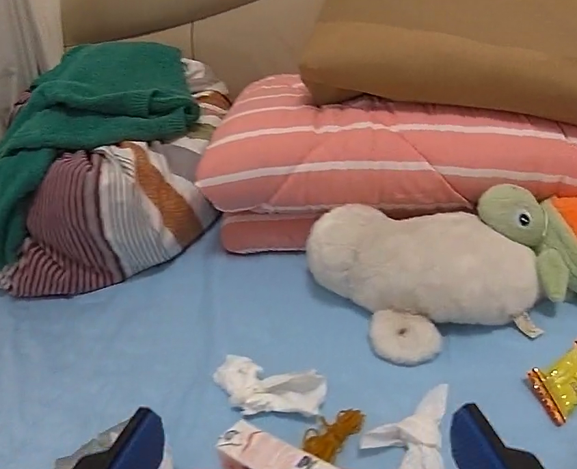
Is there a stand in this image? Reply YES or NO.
NO
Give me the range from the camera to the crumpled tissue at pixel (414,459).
approx. 310 mm
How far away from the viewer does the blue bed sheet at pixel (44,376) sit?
approx. 505 mm
